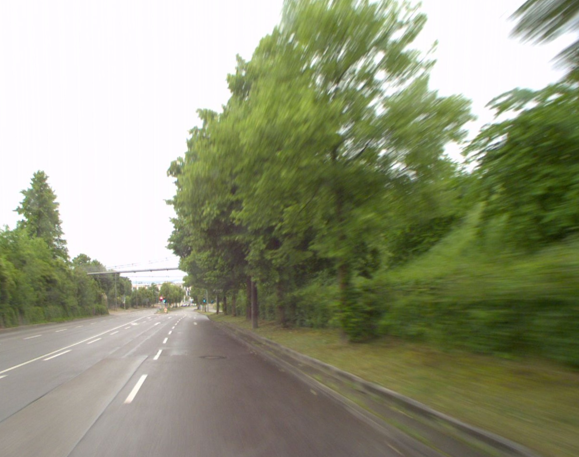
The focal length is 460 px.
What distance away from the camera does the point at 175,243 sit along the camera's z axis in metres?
28.4

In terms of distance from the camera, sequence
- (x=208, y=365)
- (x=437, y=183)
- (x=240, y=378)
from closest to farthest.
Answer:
(x=240, y=378) < (x=208, y=365) < (x=437, y=183)

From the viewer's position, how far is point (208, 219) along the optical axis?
1748 centimetres

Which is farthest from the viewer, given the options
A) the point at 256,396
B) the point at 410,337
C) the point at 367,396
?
the point at 410,337

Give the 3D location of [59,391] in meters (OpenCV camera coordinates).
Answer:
(-4.15, 2.86, 7.37)

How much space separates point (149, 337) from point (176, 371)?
11777 millimetres

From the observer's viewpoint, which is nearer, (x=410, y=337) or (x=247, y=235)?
(x=410, y=337)

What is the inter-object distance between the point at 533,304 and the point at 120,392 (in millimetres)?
6417

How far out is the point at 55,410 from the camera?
19.6 feet

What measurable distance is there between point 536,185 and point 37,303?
1392 inches

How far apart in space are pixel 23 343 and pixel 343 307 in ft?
44.8

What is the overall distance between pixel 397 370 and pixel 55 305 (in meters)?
40.8

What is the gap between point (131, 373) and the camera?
9687mm

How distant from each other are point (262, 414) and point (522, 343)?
12.7 ft

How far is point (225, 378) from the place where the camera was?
30.3 ft

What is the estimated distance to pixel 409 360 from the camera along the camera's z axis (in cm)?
838

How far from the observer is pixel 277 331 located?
18353mm

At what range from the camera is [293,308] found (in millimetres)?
19503

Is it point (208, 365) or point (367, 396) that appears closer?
point (367, 396)

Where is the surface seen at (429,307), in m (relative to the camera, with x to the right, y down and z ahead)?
(2.56, 1.53, 9.44)

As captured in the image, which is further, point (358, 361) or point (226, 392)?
point (358, 361)

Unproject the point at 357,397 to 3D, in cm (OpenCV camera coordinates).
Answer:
(93, 239, 665)

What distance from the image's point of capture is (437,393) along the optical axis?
6.08m
